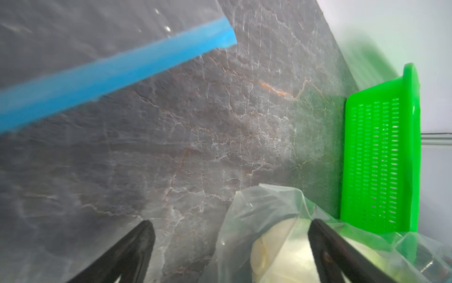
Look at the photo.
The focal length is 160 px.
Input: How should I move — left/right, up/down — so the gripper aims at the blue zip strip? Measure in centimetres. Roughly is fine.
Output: left by 7 centimetres, up by 7 centimetres
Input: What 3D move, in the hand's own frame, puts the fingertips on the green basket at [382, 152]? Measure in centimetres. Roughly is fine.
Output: right by 27 centimetres, down by 6 centimetres, forward by 17 centimetres
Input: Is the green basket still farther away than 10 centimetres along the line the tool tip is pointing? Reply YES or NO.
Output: YES
